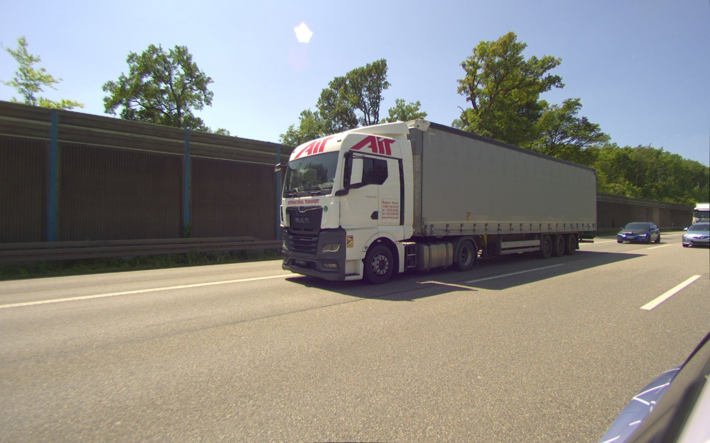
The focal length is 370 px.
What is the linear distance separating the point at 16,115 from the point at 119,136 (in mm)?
2689

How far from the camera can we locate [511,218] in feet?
41.2

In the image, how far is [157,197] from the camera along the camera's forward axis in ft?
44.3

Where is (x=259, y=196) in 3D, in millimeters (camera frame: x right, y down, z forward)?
(-4005, -879, 16094)

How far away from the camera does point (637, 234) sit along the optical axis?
24.8 meters

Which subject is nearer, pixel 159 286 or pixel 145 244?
pixel 159 286

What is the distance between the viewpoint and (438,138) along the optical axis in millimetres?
9884

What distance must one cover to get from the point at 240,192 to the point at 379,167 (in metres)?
8.77

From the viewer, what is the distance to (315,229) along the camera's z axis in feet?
29.0

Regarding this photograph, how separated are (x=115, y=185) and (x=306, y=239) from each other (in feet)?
26.7

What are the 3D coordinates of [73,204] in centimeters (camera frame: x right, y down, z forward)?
(-896, -39, 1186)

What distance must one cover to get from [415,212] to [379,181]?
1.43 metres

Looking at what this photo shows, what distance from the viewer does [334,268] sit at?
8.05 meters

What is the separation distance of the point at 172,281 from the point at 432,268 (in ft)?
21.9

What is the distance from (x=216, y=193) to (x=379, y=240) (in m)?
8.26

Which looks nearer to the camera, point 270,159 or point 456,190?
point 456,190

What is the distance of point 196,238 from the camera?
43.2 ft

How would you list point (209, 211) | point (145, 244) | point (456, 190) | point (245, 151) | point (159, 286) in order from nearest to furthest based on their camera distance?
point (159, 286), point (456, 190), point (145, 244), point (209, 211), point (245, 151)

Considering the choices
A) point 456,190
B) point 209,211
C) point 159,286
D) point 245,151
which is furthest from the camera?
point 245,151

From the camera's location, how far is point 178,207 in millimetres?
13955

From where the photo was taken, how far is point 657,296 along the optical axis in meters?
7.20

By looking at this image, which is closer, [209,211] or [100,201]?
[100,201]

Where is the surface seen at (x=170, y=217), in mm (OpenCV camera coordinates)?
(-6737, 8, 13772)
